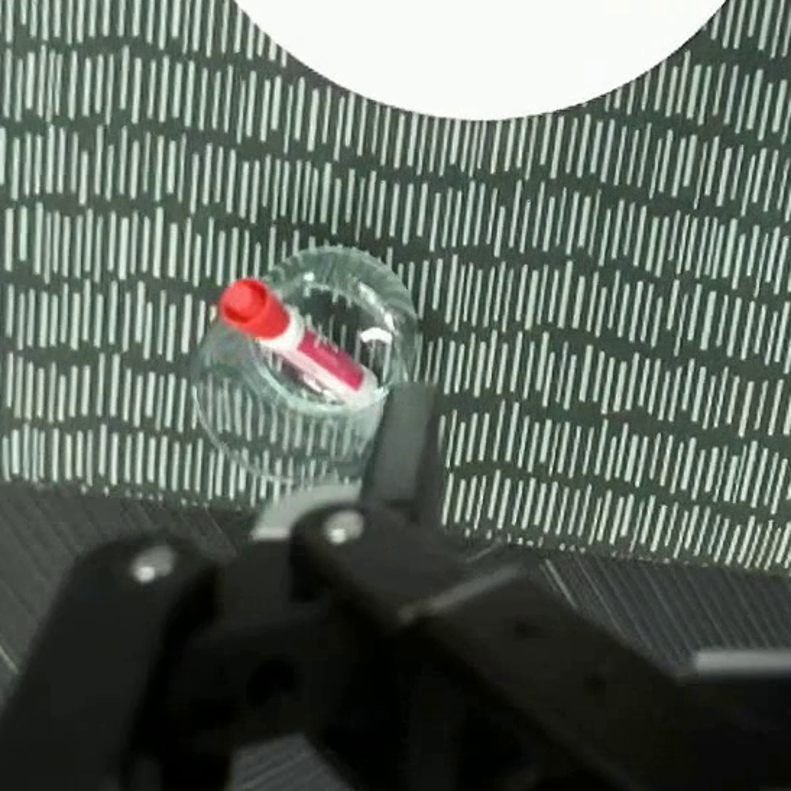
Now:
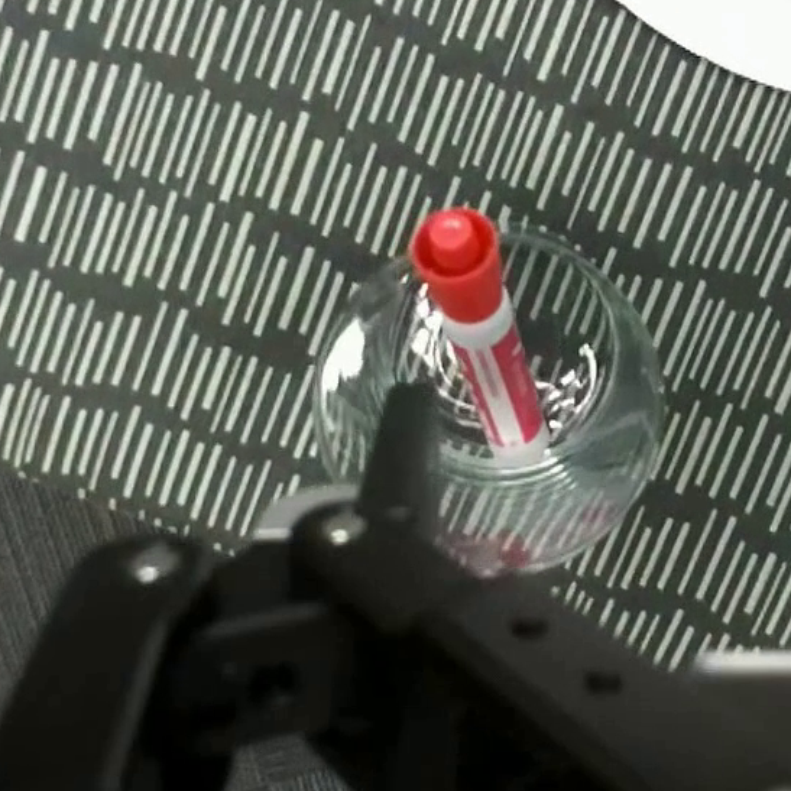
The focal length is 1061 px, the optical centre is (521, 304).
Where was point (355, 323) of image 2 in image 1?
[228, 340]
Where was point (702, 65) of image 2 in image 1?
[415, 116]
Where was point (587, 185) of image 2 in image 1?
[361, 211]
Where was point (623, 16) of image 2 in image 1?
[353, 96]
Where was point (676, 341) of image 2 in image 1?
[448, 299]
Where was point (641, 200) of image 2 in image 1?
[399, 211]
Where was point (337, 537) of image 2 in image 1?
on the gripper
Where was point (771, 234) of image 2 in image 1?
[491, 214]
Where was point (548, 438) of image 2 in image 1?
[376, 383]
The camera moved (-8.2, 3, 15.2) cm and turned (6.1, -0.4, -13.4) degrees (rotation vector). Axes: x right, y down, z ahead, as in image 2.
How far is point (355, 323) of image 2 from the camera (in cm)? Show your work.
Match in image 1: (228, 340)
Lens distortion: small
With the camera's turn undone = (228, 340) rotated by (-6.1, 0.4, 13.4) degrees = (221, 384)
Parallax in x = 221 - 355 = -134 px
Pixels from centre = 221 - 521 = -300 px
Depth = (focal length * move right - pixels from centre * move ahead) / parallax = (1061 * (-8.2) - (-300) * 15.2) / (-134) = (-8700.2 - (-4560)) / (-134) = -4140.2 / (-134) = 30.9 cm
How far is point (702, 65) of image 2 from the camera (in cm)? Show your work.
Match in image 1: (415, 116)
Lens distortion: small
With the camera's turn undone = (415, 116) rotated by (-6.1, 0.4, 13.4) degrees = (457, 212)
Parallax in x = 457 - 702 = -245 px
Pixels from centre = 457 - 521 = -64 px
Depth = (focal length * move right - pixels from centre * move ahead) / parallax = (1061 * (-8.2) - (-64) * 15.2) / (-245) = (-8700.2 - (-972.8)) / (-245) = -7727.4 / (-245) = 31.5 cm
